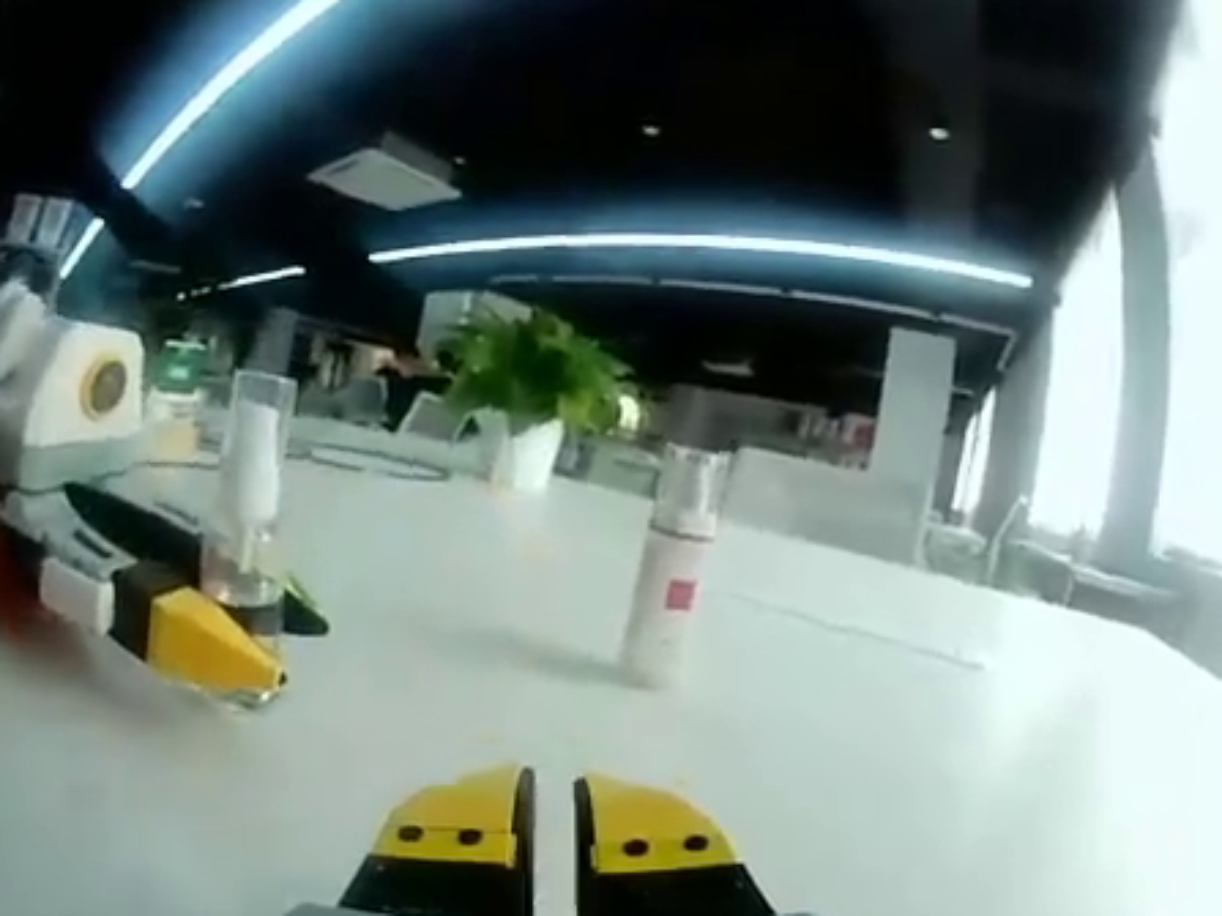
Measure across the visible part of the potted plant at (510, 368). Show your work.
Real size ≈ 24.1 cm
Edge pixels: (470, 321), (563, 429)
Apparent size = √((563 − 470)² + (429 − 321)²) = 143 px
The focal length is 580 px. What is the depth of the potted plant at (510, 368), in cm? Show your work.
Depth = focal length × real size ÷ apparent size = 580 × 24.1 ÷ 143 = 97.7 cm
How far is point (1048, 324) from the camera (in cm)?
306.5
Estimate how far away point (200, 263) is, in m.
4.48
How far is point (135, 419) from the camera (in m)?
0.20
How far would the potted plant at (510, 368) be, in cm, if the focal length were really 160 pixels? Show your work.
Depth = focal length × real size ÷ apparent size = 160 × 24.1 ÷ 143 = 27.0 cm
